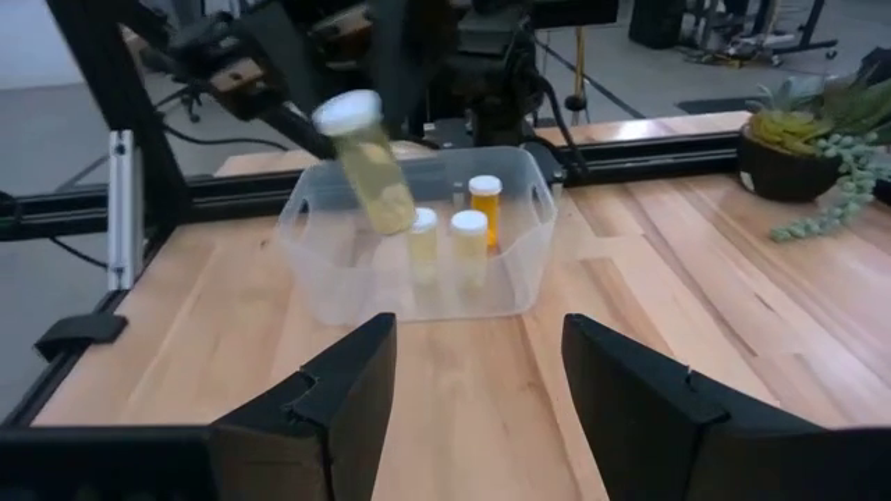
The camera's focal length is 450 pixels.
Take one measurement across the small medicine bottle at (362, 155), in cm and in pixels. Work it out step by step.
Actual size: about 6.3 cm
Edge pixels: (342, 95), (388, 234)
Size in pixels = sqrt((388 - 342)^2 + (234 - 95)^2) = 146 px
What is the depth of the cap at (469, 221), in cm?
33.4
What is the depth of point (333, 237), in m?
0.42
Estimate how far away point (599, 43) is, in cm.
453.2
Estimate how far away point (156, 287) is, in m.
0.40
